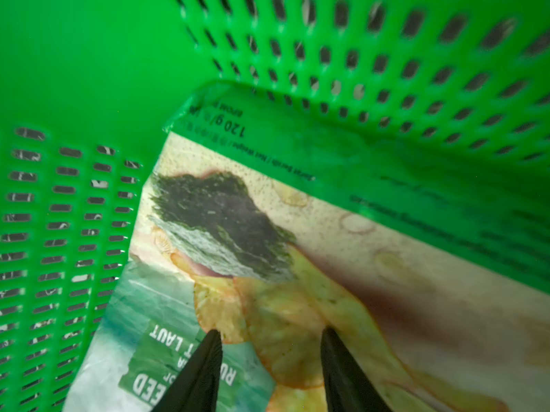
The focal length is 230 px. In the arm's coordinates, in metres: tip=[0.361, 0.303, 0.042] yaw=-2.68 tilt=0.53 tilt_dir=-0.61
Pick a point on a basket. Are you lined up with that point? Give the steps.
Basket: pixel (484, 80)
Where the gripper would land: (273, 340)
Gap right in the image ≈ 0.059 m
Gap up in the image ≈ 0.080 m
Image right, in the arm's axes = (cos(yaw), sin(yaw)) = (cos(-2.68), sin(-2.68)) = (-0.895, -0.445)
Image up, in the arm's axes = (-sin(yaw), cos(yaw)) = (0.445, -0.895)
Move = gap right × image right + gap up × image up = 0.059 × (-0.895, -0.445) + 0.080 × (0.445, -0.895) = (-0.017, -0.098) m
New position = tip + move = (0.361, 0.303) + (-0.017, -0.098) = (0.344, 0.205) m
Length of the move = √((-0.017)² + (-0.098)²) = 0.099 m
Lined up (within 0.02 m)? 0.099 ≥ 0.02, so no
